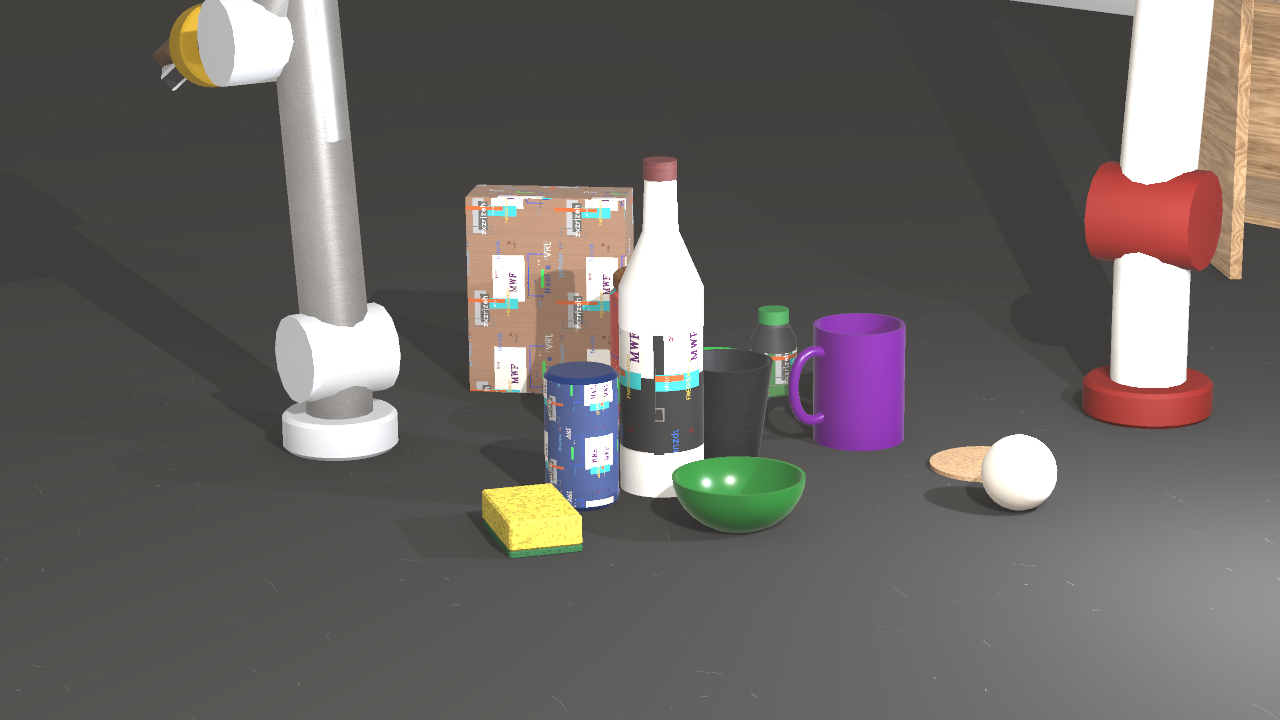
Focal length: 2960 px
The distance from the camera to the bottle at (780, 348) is 2.91 metres.
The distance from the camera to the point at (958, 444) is 2.81 metres.
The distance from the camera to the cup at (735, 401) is 2.72 metres.
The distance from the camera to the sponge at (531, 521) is 2.49 metres.
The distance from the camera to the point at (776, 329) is 2.91 metres.
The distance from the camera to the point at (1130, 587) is 2.41 metres.
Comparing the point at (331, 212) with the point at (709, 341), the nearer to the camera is the point at (331, 212).
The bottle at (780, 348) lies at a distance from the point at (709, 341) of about 0.29 metres.
